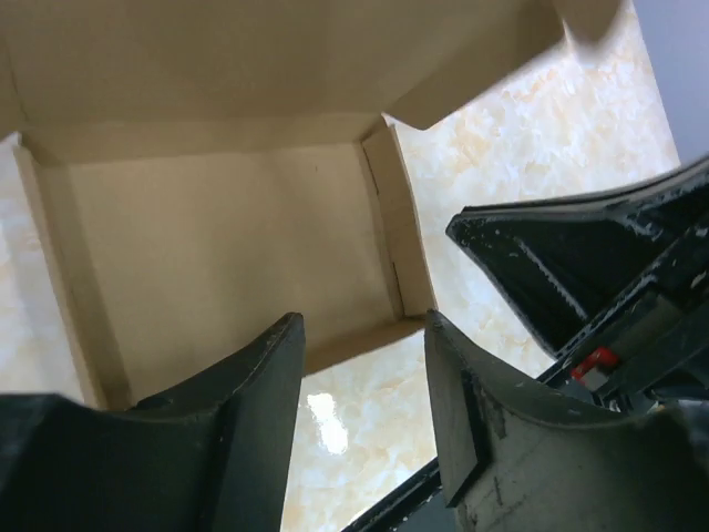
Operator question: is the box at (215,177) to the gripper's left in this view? Yes
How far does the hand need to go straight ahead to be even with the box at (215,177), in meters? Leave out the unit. 0.120
